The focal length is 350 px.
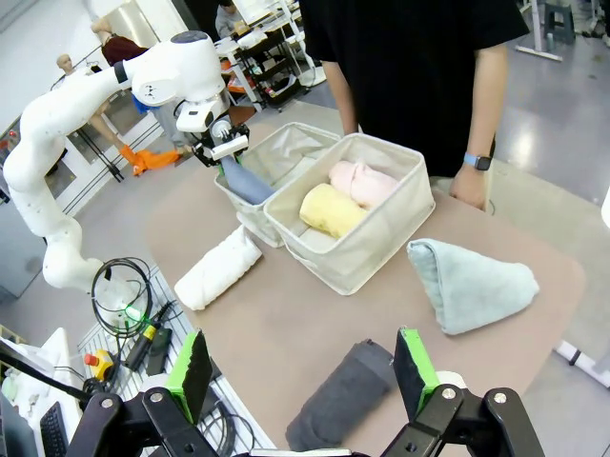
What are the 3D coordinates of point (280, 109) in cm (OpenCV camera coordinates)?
(-23.9, -121.1, 316.8)

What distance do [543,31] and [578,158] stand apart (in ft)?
6.368

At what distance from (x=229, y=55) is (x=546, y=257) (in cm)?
307.5

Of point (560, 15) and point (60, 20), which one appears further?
point (60, 20)

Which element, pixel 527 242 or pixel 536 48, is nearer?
pixel 527 242

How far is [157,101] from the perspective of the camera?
593 millimetres

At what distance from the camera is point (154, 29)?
3.337 metres

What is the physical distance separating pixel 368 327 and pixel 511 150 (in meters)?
1.833

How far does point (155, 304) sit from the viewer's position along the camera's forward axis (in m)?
1.053

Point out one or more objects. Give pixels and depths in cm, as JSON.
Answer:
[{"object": "dark grey roll", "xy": [342, 393], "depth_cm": 46.7}]

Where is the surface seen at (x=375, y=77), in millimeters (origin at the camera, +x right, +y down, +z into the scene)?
(148, -338, 676)

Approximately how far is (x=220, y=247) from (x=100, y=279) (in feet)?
1.544

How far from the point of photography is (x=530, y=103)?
2013mm

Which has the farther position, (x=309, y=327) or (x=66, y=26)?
(x=66, y=26)

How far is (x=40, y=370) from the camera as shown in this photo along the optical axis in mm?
778

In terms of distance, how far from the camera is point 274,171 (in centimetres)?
93.9

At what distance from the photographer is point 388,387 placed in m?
0.481

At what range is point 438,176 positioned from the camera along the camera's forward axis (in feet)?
2.707
